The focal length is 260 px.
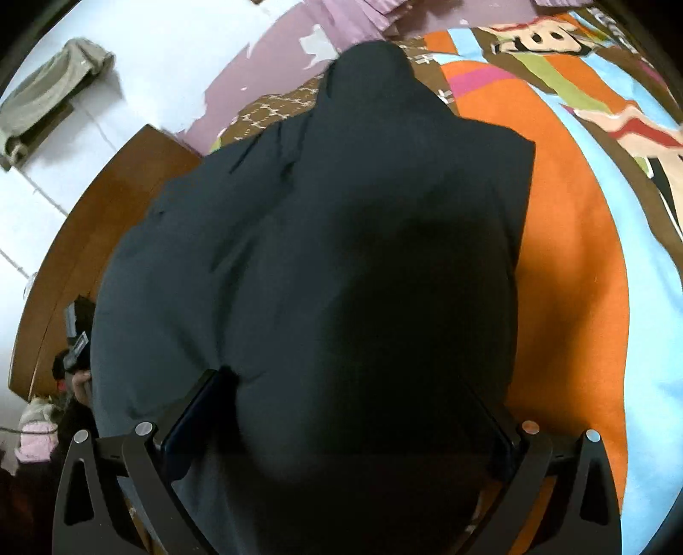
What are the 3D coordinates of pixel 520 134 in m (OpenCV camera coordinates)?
(0.113, -0.101, 0.108)

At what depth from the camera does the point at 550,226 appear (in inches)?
3.44

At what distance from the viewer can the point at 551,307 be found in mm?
80

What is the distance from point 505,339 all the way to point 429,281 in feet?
0.13

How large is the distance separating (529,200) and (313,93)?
0.78m

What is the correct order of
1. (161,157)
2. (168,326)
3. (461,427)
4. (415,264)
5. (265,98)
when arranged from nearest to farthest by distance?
(461,427) < (415,264) < (168,326) < (265,98) < (161,157)

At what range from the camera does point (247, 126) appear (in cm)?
63.5

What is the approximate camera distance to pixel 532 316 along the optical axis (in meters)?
0.09

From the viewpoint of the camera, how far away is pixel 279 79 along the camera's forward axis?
2.522ft

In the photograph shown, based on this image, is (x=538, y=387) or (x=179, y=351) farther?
(x=179, y=351)

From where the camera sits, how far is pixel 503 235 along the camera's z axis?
0.326 ft

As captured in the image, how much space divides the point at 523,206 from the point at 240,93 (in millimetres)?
1247

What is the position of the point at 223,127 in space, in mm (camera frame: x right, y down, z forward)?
(-573, -858, 1021)

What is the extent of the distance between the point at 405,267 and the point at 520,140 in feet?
0.37

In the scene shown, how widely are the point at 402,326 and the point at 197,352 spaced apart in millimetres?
96

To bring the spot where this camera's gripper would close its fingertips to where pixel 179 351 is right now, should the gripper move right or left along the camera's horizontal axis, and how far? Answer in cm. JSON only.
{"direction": "left", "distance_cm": 8.2}

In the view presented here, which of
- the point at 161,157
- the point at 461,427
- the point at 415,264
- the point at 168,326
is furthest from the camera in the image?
the point at 161,157

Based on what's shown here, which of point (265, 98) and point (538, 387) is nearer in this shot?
point (538, 387)

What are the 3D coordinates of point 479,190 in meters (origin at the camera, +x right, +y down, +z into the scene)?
(0.068, -0.052, 0.105)

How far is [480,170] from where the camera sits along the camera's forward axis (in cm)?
10.7

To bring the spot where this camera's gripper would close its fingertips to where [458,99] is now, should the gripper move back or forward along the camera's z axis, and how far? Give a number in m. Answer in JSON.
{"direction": "forward", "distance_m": 0.027}

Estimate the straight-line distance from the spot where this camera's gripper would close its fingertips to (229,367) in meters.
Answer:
0.06

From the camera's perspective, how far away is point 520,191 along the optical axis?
101mm

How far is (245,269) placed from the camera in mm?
120

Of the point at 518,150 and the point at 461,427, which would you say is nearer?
the point at 461,427

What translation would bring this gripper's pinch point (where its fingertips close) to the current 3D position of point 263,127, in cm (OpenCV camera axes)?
(-21.1, -51.7, 47.4)

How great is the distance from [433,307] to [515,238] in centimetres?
5.8
